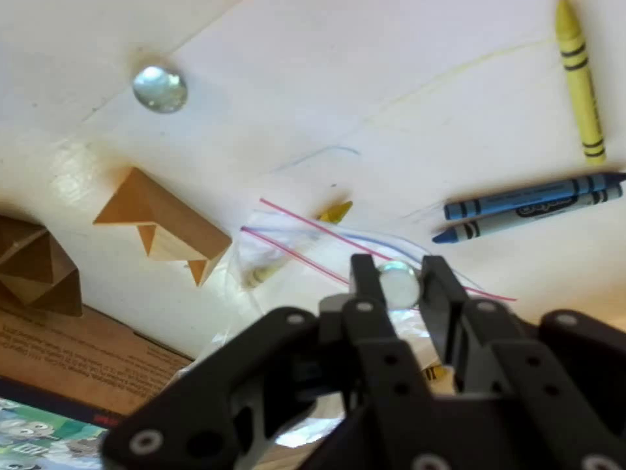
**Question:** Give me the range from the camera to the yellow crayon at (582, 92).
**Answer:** 18.3 centimetres or so.

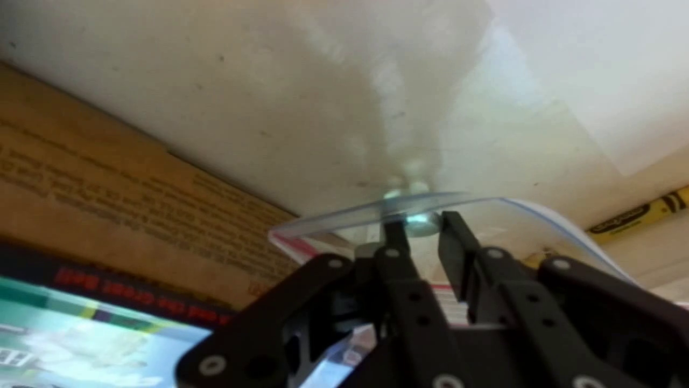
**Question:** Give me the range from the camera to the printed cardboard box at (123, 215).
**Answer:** 11.7 centimetres or so.

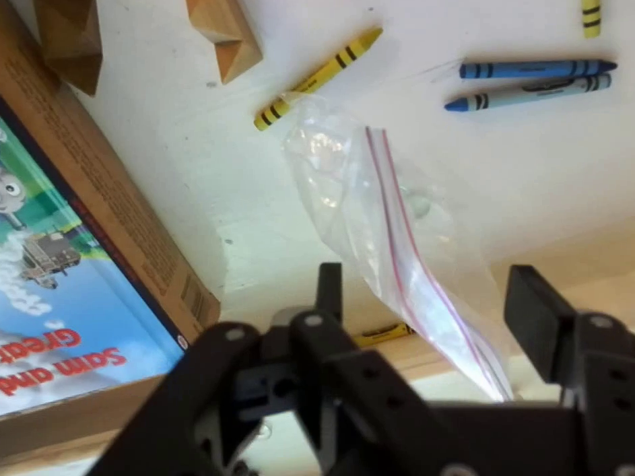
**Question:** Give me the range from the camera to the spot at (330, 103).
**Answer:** 27.8 centimetres or so.

